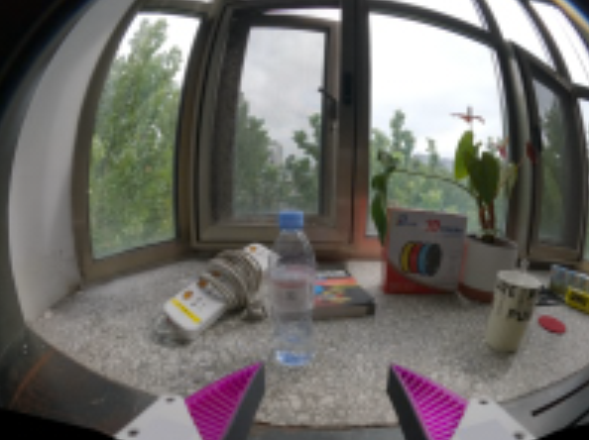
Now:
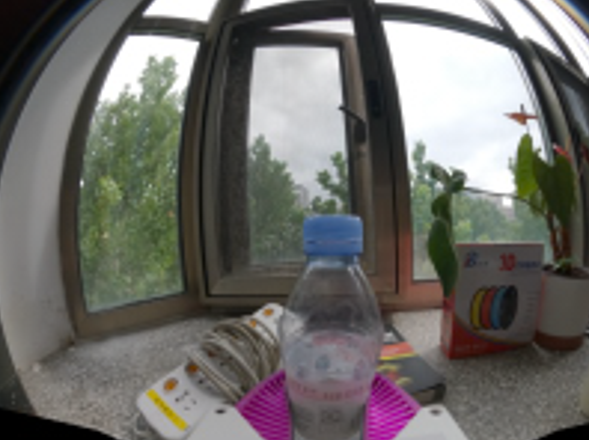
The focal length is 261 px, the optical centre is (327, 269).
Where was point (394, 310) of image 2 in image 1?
[348, 258]
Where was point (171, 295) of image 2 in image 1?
[164, 242]
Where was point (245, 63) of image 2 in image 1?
[241, 46]
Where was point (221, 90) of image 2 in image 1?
[219, 68]
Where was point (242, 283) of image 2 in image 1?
[227, 231]
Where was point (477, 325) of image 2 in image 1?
[406, 269]
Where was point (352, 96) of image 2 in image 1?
[331, 79]
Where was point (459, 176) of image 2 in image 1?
[396, 162]
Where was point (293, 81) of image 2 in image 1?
[281, 64]
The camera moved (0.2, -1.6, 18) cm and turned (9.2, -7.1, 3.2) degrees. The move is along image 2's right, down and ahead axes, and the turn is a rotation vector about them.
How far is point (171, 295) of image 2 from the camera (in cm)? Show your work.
In image 1: (164, 242)
Lens distortion: too large to triangulate
Depth by eye ≈ 71.5 cm
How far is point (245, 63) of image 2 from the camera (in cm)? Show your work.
In image 1: (241, 46)
Lens distortion: too large to triangulate
Depth by eye ≈ 67.2 cm
